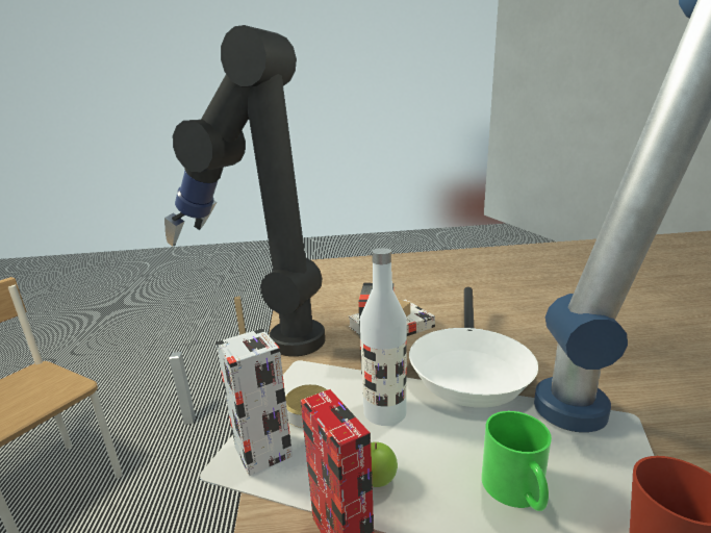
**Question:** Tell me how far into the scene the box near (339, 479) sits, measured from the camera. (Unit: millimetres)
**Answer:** 439 mm

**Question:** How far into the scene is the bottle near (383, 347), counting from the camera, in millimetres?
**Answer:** 677 mm

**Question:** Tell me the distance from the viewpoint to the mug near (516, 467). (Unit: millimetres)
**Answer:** 550 mm

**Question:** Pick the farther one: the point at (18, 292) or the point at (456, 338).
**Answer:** The point at (18, 292)

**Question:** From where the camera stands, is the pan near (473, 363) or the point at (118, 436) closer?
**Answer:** The pan near (473, 363)

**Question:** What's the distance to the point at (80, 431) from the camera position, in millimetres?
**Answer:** 2066 mm

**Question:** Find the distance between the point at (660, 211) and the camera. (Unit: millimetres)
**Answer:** 594 mm

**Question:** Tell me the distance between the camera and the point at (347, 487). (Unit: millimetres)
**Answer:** 449 mm

